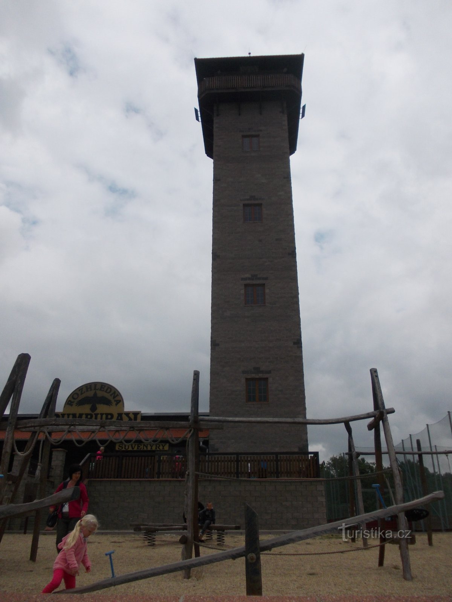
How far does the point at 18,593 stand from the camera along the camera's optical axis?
349cm

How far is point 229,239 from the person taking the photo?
22500 millimetres

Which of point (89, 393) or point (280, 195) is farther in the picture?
point (280, 195)

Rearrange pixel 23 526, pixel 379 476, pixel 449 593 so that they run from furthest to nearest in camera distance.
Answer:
pixel 23 526
pixel 379 476
pixel 449 593

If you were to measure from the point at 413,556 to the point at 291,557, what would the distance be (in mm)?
2536

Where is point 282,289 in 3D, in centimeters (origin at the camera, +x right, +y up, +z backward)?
(264, 52, -2148)

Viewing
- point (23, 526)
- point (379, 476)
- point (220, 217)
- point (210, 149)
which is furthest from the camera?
point (210, 149)

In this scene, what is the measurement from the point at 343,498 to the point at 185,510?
12.9 meters

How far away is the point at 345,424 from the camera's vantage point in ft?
35.3

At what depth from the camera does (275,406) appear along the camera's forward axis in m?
19.5

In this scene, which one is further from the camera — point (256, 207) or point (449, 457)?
point (256, 207)

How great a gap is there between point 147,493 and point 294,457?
5259 millimetres

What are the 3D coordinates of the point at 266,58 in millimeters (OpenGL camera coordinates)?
(2283, 13542, -25766)

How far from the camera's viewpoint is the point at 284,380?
19938 mm

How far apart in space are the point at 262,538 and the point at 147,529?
395 centimetres

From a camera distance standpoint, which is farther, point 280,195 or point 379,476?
point 280,195

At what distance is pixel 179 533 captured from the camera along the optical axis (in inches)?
547

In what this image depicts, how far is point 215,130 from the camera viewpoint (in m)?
25.1

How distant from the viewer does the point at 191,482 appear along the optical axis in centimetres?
826

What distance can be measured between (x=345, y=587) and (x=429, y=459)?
10609mm

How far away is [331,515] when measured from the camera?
64.5ft

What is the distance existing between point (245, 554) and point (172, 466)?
12947mm

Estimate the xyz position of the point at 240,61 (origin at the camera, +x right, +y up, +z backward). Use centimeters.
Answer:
(82, 1354, -2609)
